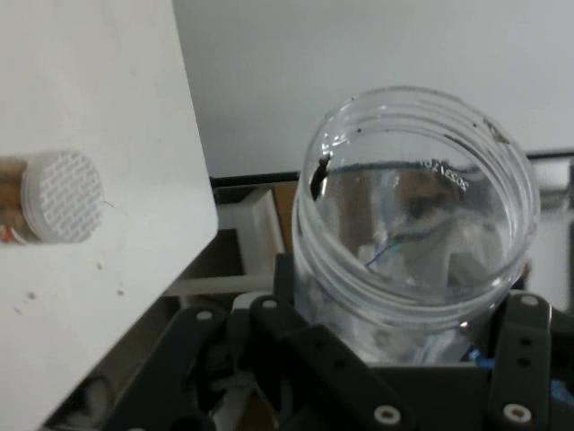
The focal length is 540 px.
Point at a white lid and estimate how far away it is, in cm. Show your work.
Position in the image: (63, 192)
Endpoints: (62, 151), (62, 241)
Size in pixels = 241 - 151 = 90 px
Physical size: about 6.0 cm
Distance = focal length * physical size / size in pixels = 540 * 6.0 / 90 = 36.0 cm
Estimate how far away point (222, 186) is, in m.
1.00
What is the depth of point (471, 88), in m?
1.02
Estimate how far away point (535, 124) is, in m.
1.02
